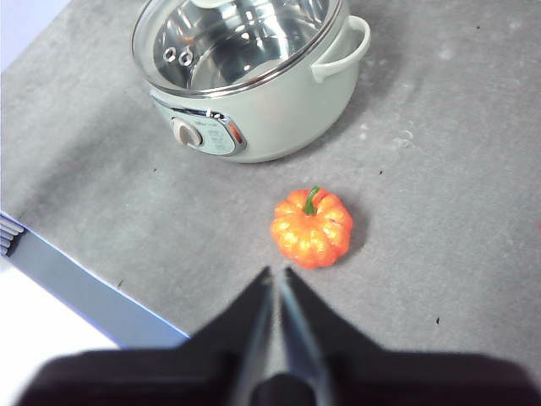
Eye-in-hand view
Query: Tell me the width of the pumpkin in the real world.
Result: My estimate is 79mm.
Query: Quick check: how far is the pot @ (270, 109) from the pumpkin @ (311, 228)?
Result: Somewhere around 126mm.
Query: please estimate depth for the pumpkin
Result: Estimated at 365mm.
